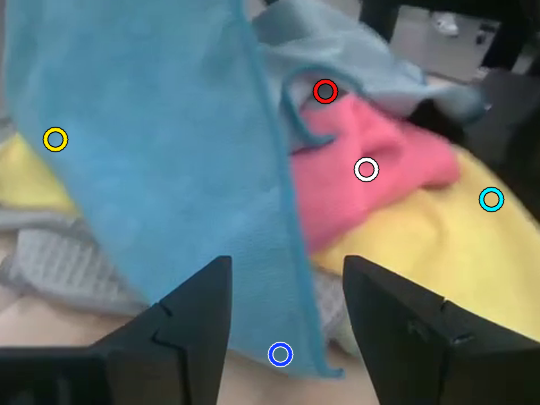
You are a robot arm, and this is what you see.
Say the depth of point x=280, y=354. 14 centimeters
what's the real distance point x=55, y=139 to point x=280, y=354 18 centimeters
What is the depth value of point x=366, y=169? 19 centimeters
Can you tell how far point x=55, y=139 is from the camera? 21 centimeters
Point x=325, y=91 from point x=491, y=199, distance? 12 centimeters
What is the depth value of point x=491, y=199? 23 centimeters
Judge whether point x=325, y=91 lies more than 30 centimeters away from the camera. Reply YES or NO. NO
